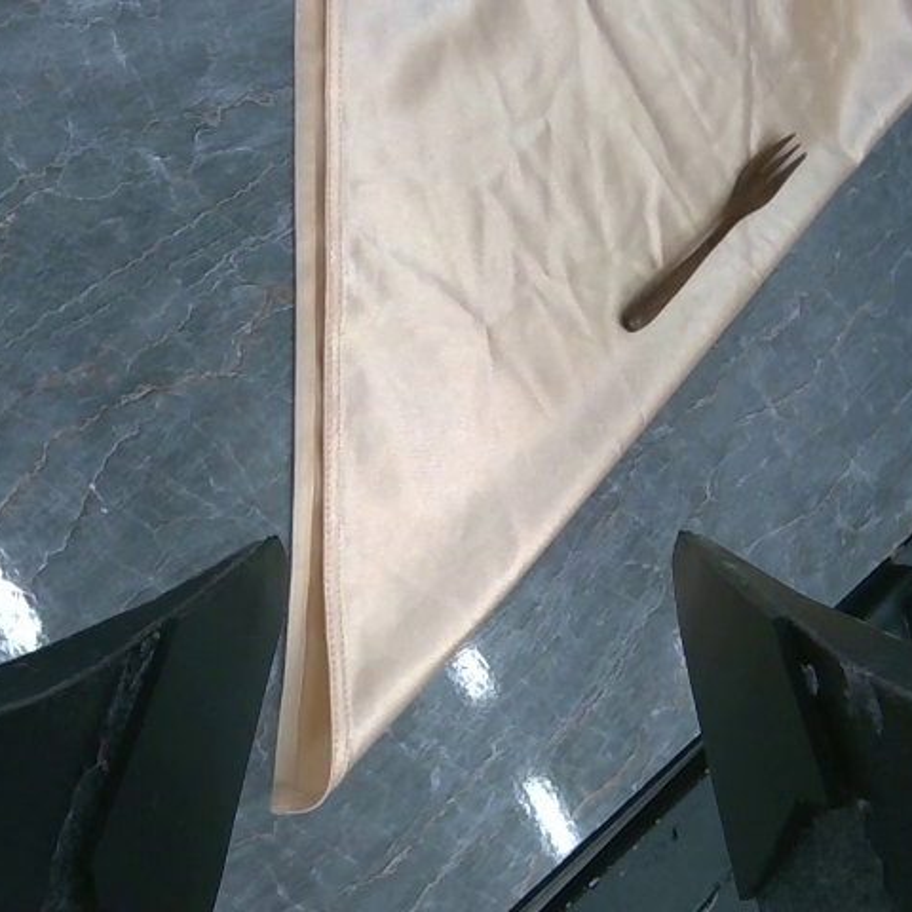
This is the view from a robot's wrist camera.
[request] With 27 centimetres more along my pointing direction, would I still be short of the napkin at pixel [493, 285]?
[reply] No.
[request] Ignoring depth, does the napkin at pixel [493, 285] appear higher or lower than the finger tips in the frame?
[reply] The napkin at pixel [493, 285] is higher in the frame.
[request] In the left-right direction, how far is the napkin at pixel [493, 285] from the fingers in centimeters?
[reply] For the napkin at pixel [493, 285]: 0.6 centimetres to the right.
